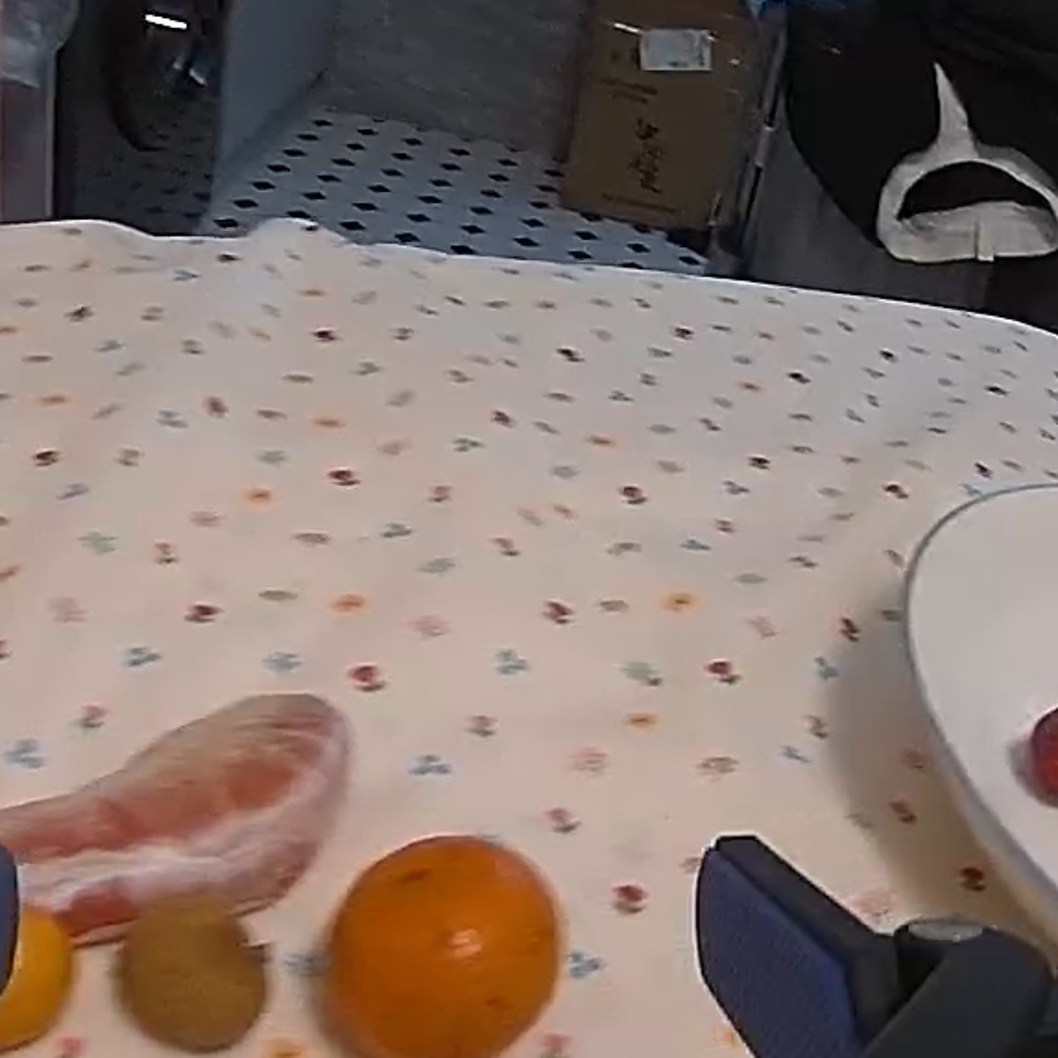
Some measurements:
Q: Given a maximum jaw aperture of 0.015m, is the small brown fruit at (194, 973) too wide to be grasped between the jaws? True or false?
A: True
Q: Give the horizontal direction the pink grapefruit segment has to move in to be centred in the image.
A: Right
